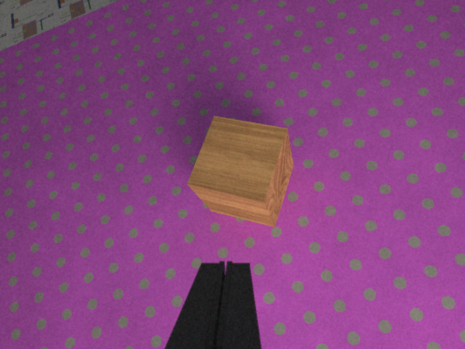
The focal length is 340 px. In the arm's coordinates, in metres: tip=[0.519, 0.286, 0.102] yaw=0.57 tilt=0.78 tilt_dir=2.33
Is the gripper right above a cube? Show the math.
Cube: pixel (243, 170)
Spot straight below the gripper: (268, 301)
Error right in the image ≈ -0.007 m
Error up in the image ≈ 0.073 m
Image right, in the arm's axes = (cos(yaw), sin(yaw)) = (cos(0.57), sin(0.57)) = (0.842, 0.540)
Image up, in the arm's axes = (-sin(yaw), cos(yaw)) = (-0.540, 0.842)
Move = error right · image right + error up · image up = -0.007 · (0.842, 0.540) + 0.073 · (-0.540, 0.842) = (-0.045, 0.058) m
Goal = tip + move = (0.519, 0.286) + (-0.045, 0.058) = (0.474, 0.344) m
Distance to move = √((-0.045)² + 0.058²) = 0.073 m
Lined up (within 0.02 m)? 0.073 ≥ 0.02, so no
